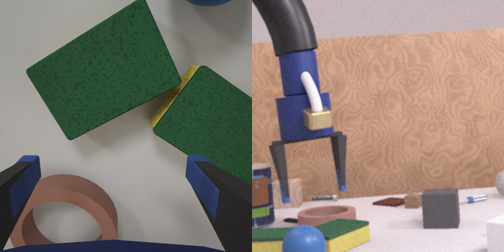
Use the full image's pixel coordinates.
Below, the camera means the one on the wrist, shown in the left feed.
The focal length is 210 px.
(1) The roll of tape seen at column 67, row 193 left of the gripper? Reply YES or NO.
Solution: YES
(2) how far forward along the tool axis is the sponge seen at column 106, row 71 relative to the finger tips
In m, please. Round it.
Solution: 0.04 metres or so.
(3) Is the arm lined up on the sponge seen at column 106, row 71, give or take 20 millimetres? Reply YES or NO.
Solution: NO
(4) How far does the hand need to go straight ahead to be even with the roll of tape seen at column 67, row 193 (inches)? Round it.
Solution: About 2 inches, forward only.
